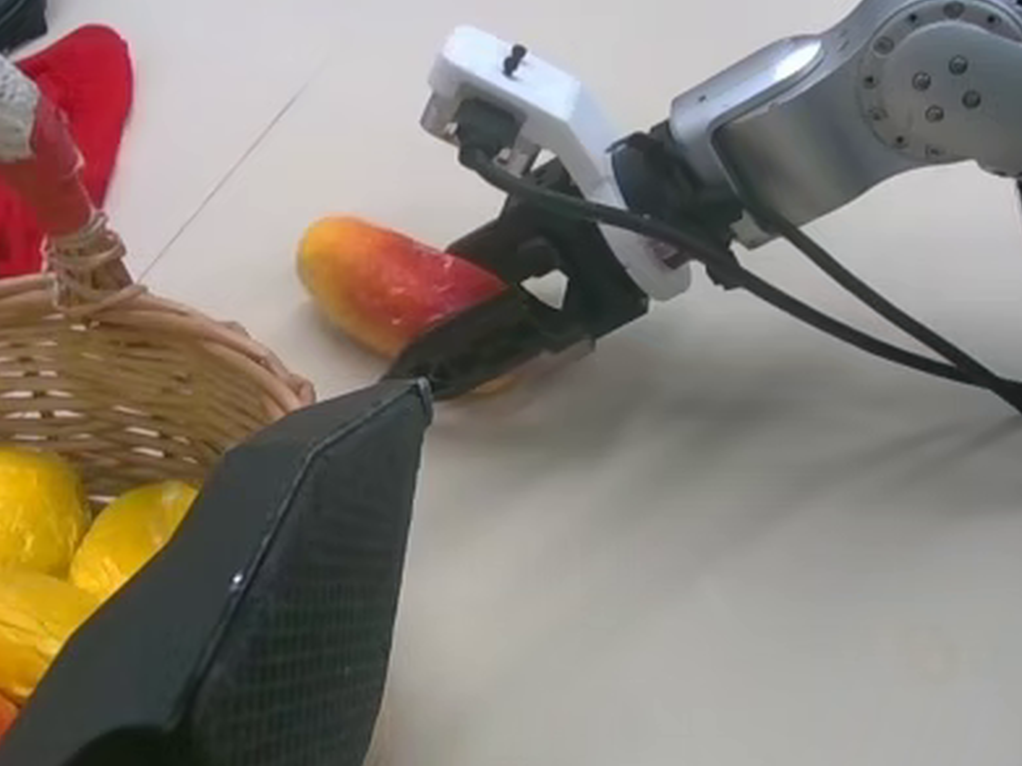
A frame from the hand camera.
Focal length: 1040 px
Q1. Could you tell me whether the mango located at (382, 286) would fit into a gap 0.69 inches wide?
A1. no

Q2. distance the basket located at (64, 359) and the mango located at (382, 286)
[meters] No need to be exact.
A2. approximately 0.12 meters

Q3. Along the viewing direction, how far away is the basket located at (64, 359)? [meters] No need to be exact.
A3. approximately 0.30 meters

